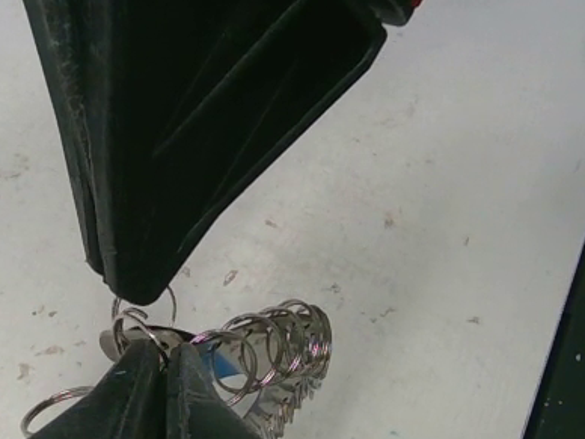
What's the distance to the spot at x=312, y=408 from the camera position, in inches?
11.9

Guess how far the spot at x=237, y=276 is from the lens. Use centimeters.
34.1

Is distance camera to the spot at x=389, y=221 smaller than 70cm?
Yes.

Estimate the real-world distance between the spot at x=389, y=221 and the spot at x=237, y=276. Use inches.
3.7

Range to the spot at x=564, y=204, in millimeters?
404

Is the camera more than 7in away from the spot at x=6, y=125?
Yes.

